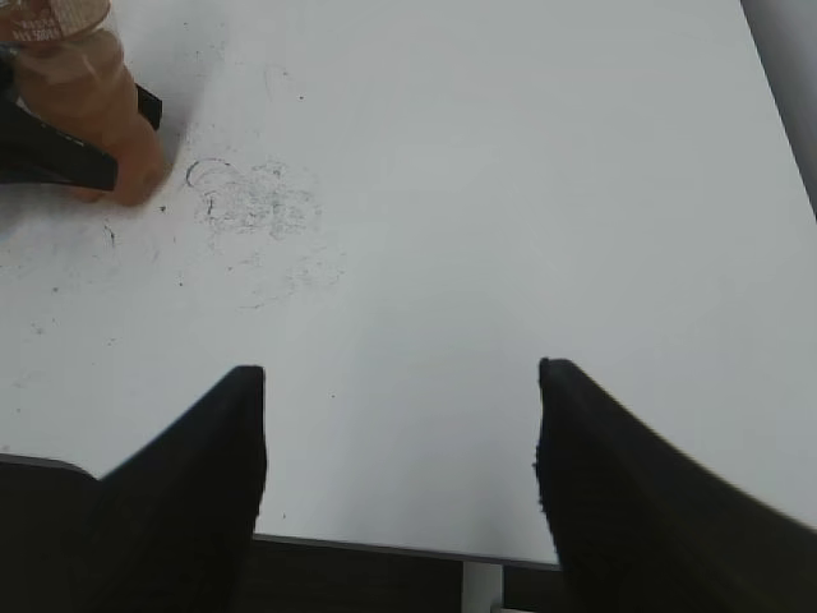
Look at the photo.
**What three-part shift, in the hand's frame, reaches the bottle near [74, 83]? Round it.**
Using the gripper's own axes, the move from the fingertips to the bottle near [74, 83] is 15 centimeters left, 4 centimeters up and 21 centimeters forward.

